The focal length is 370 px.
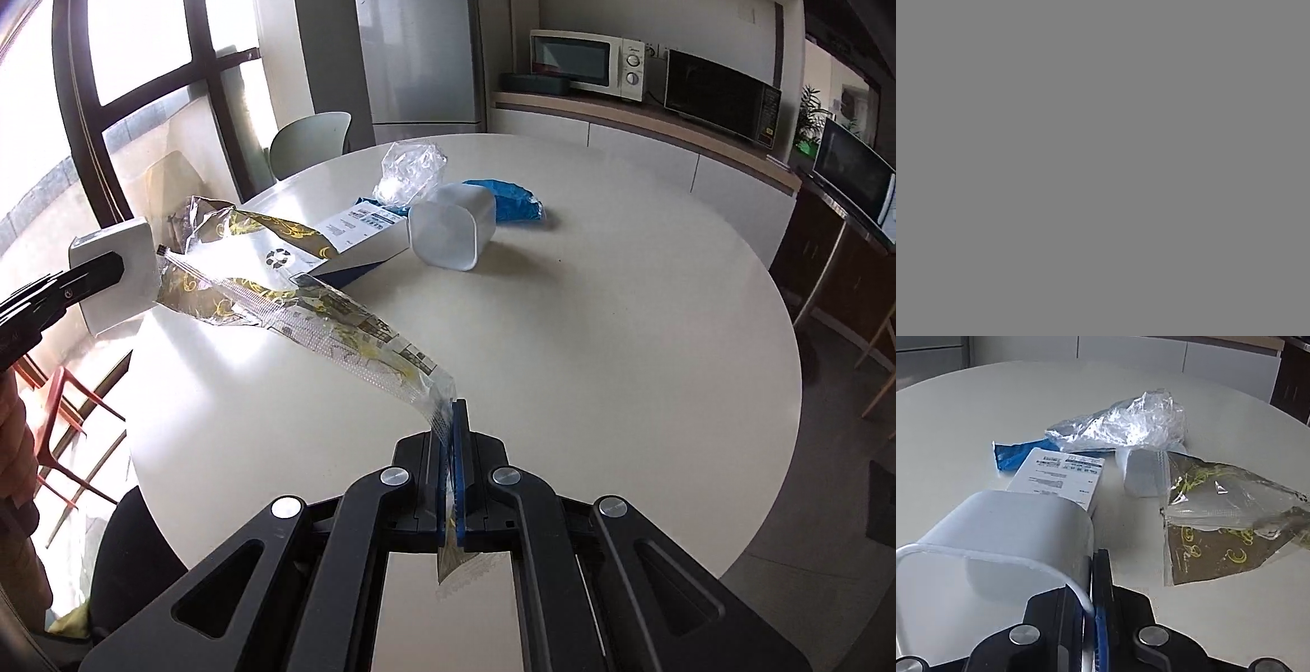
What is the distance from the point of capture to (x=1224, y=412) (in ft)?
1.874

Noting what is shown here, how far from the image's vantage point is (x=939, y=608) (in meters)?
0.123

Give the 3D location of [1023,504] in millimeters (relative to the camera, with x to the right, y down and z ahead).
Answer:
(-27, 0, 126)

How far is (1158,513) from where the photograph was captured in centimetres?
35.0

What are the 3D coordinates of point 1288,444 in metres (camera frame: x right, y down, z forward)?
(0.276, -0.083, 0.500)

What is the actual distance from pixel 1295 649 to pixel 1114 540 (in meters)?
0.174

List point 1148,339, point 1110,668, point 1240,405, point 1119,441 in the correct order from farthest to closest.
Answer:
point 1148,339 → point 1240,405 → point 1119,441 → point 1110,668

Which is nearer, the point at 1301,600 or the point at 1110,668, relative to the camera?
the point at 1110,668

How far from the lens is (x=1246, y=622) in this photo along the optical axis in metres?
0.255

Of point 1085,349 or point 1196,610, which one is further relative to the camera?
point 1085,349

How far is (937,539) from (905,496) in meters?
0.277

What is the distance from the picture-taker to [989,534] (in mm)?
107

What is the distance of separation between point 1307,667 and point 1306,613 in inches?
2.04

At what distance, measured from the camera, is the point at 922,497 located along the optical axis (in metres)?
0.336

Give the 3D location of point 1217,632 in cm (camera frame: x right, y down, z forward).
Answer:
(8.2, 9.3, 24.7)

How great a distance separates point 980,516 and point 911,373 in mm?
1311

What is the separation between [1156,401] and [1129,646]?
0.246 metres

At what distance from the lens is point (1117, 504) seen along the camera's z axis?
14.08 inches

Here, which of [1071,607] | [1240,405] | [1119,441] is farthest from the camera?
[1240,405]

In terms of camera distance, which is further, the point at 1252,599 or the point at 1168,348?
the point at 1168,348

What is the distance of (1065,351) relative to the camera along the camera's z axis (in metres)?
1.242

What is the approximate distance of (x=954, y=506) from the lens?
0.334m

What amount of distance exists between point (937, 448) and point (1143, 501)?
0.251 meters
